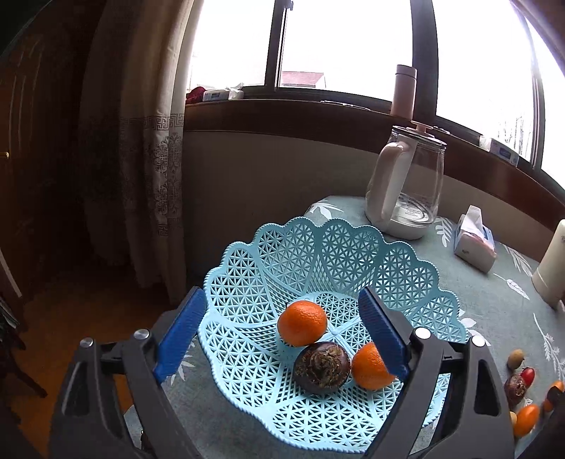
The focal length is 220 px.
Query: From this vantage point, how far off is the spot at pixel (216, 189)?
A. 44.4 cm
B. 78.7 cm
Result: B.
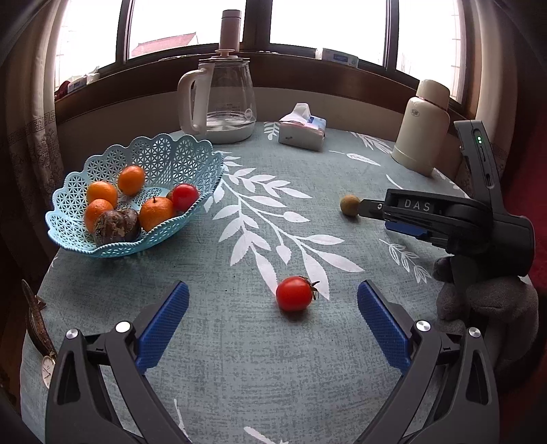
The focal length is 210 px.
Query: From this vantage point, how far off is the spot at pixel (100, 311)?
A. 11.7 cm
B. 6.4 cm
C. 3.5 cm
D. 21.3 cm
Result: A.
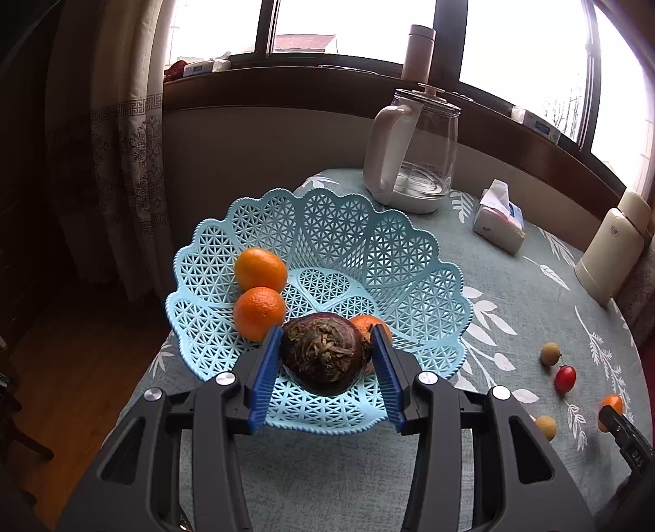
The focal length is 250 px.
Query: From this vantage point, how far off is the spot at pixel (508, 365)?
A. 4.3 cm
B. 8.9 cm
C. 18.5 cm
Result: C.
